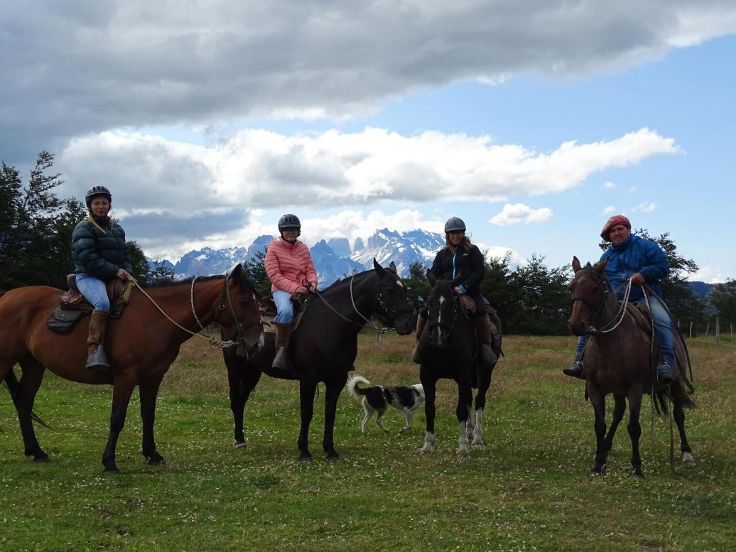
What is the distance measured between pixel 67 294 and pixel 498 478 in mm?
7034

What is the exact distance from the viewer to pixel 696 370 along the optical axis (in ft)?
71.7

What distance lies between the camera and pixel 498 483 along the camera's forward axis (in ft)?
29.0

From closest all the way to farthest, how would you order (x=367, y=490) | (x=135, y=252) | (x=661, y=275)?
(x=367, y=490)
(x=661, y=275)
(x=135, y=252)

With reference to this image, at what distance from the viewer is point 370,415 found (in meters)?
13.6

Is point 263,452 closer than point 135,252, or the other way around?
point 263,452

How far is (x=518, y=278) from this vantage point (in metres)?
62.1

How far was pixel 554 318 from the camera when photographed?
197 feet

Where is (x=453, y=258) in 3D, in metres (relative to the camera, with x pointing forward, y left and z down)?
(11.50, -1.56, -0.32)

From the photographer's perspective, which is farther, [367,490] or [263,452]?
[263,452]

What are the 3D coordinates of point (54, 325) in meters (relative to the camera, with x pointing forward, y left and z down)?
(9.63, 4.79, 0.76)

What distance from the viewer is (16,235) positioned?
5066 centimetres

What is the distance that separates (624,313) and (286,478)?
5.62m

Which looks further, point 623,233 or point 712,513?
point 623,233

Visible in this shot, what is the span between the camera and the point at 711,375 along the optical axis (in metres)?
20.3

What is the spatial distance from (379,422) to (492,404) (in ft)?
14.0

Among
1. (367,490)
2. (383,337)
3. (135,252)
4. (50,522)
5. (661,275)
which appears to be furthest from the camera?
(135,252)

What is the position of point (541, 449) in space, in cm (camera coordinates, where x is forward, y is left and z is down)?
(1144, -316, 315)

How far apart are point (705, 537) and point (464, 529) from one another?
2556 mm

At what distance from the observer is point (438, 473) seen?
372 inches

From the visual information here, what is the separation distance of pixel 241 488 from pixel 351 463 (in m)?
2.20

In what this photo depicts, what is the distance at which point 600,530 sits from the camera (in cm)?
688

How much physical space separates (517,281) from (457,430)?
164 ft
